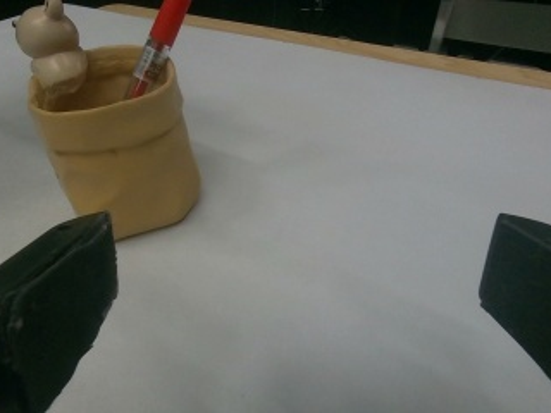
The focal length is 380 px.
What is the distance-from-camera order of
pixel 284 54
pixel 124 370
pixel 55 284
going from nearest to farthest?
pixel 55 284 → pixel 124 370 → pixel 284 54

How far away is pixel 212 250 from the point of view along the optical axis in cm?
19.2

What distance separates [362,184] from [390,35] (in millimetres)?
1646

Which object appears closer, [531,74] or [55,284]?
[55,284]

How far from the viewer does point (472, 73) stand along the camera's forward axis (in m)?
0.400

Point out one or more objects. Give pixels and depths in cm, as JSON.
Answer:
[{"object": "holder", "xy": [123, 155], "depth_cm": 16.1}]

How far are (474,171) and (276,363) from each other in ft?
0.579

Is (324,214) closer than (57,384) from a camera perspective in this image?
No

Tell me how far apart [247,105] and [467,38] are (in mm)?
1541

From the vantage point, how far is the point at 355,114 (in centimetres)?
29.6

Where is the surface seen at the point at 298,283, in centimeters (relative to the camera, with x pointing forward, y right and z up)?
(17.7, 1.1, -3.6)

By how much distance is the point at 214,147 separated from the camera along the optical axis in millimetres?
263

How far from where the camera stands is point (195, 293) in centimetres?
17.3

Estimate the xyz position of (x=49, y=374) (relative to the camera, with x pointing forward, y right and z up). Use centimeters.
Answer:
(6.0, -3.8, -2.8)

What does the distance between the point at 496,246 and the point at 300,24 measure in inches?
70.49

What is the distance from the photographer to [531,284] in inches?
3.06

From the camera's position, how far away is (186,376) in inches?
5.68

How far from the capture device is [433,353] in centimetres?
15.2
